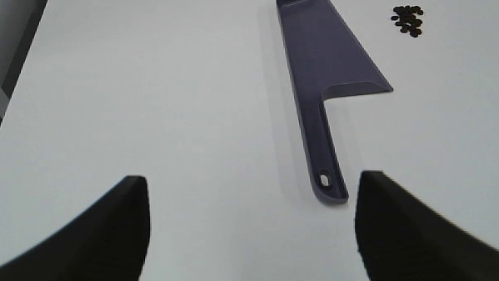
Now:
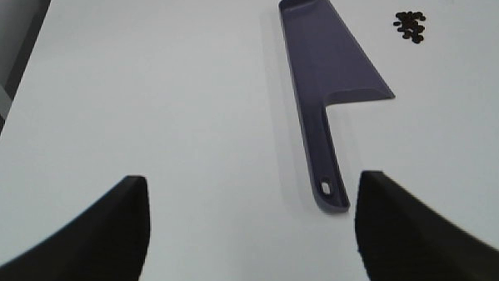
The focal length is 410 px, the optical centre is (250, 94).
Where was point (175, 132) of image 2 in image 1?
[173, 127]
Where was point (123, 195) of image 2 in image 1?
on the gripper
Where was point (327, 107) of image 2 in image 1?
[326, 101]
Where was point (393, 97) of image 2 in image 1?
[391, 90]
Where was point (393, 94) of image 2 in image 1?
[391, 87]
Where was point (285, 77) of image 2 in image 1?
[283, 72]
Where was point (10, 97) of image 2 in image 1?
[7, 96]
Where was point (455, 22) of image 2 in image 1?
[453, 15]
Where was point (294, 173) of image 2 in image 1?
[293, 167]
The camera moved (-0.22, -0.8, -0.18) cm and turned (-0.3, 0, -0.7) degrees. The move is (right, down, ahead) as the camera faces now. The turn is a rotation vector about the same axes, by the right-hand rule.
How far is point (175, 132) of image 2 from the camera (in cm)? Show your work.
Same point in image 1: (173, 127)
Lens distortion: small
With the camera's turn undone = (173, 127) rotated by (0.3, 0, 0.7) degrees = (173, 124)
Disparity in y = 124 − 132 = -8 px, too small to triangulate
Estimated depth ≈ 46.1 cm
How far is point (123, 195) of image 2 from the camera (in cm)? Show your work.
Same point in image 1: it moves with the camera, so can't triangulate
Estimated depth ≈ 10.1 cm
